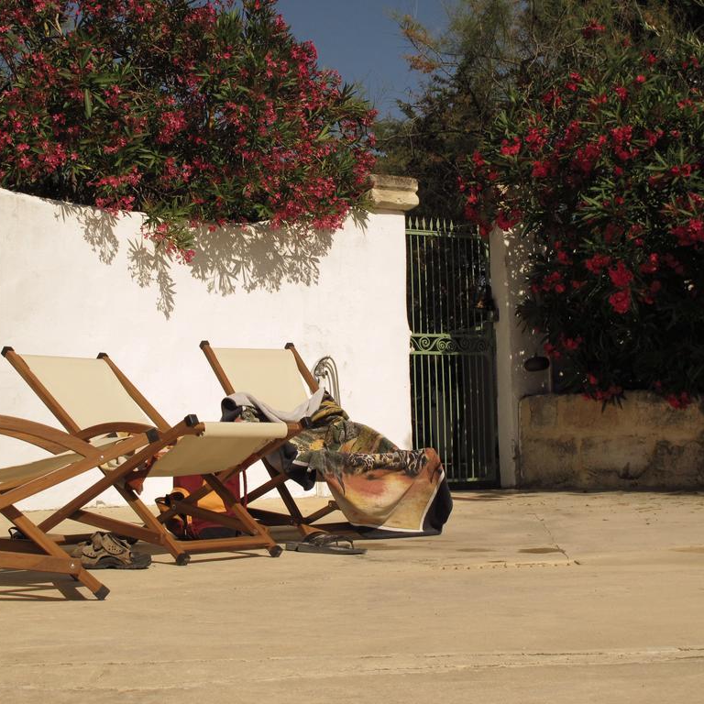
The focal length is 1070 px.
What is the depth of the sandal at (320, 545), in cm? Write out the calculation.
Opposite edges: (284, 545), (366, 550)
Physical size ≈ 36.4 cm
Apparent size = √((366 − 284)² + (550 − 545)²) = 82 px
Depth = focal length × physical size ÷ apparent size = 1070 × 36.4 ÷ 82 = 475.0 cm
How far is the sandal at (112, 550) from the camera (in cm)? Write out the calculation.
Opposite edges: (71, 554), (150, 555)
Physical size ≈ 31.0 cm
Apparent size = √((150 − 71)² + (555 − 554)²) = 79 px
Depth = focal length × physical size ÷ apparent size = 1070 × 31.0 ÷ 79 = 419.9 cm
